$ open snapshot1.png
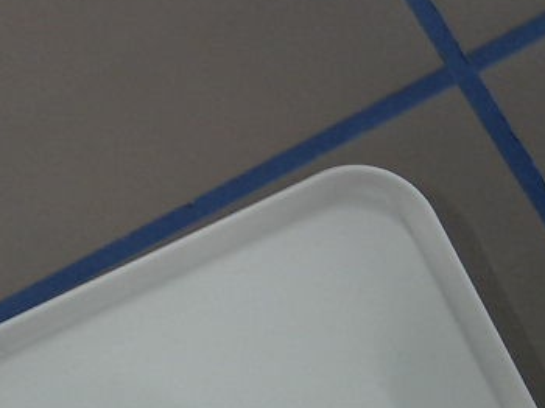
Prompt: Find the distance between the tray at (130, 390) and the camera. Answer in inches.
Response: 12.1 inches from the camera.

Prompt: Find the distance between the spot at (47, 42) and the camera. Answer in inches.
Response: Approximately 13.9 inches.

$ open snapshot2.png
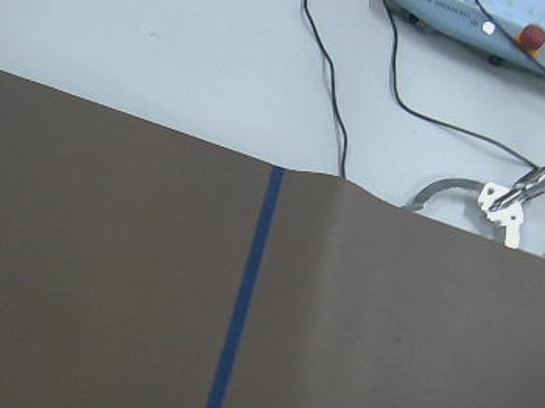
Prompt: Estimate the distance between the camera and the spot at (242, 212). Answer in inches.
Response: Roughly 21.6 inches from the viewpoint.

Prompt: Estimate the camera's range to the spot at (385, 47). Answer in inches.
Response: 33.7 inches or so.

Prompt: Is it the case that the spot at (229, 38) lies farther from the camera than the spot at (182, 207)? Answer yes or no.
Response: Yes.

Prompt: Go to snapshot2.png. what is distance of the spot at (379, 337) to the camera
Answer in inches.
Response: Maybe 20.6 inches.

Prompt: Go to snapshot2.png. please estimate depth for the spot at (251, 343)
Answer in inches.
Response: 19.4 inches from the camera.

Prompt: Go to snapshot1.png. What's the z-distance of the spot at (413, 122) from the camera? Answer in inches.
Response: Maybe 12.8 inches.

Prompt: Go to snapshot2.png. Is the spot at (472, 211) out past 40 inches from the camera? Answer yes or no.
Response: No.

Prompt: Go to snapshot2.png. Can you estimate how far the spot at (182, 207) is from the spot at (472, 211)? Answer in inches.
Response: It's about 13.6 inches.

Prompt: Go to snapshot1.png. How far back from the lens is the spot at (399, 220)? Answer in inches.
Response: 12.3 inches.

